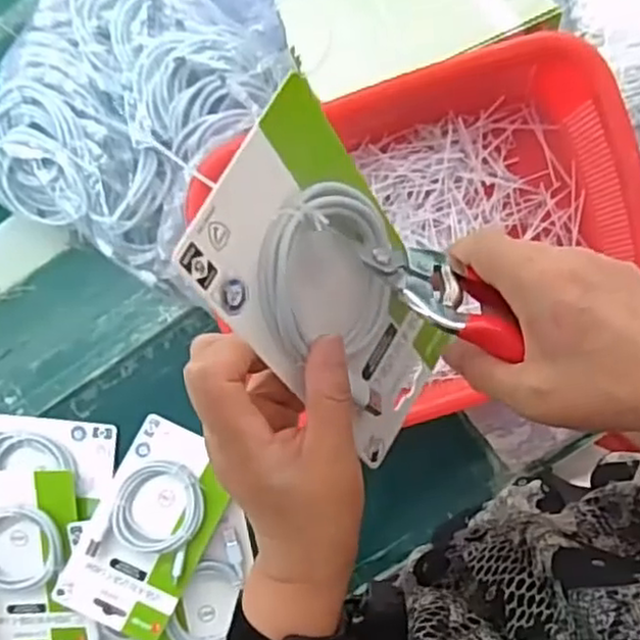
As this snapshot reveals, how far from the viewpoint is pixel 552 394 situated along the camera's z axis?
0.941 ft

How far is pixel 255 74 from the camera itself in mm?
585

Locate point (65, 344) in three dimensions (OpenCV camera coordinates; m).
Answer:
(-0.225, 0.029, 0.690)

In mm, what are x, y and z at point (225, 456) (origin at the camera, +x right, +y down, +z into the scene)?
(-39, 60, 306)

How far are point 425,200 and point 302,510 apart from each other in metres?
0.358

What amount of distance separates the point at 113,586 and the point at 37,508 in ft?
0.315

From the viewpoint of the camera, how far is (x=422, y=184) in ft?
2.002

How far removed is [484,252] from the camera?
32.6cm

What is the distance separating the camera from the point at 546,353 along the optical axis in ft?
0.965

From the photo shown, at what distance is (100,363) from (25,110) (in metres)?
0.211

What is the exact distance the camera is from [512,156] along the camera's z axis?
0.610m

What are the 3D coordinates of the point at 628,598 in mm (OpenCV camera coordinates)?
(115, 104, 243)

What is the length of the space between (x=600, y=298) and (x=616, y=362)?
0.090 feet

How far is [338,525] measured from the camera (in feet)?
1.071

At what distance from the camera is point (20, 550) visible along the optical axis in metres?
0.657

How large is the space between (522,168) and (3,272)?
46.3 centimetres

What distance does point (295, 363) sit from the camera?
32.2 cm

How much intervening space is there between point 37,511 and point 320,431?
42.8 centimetres
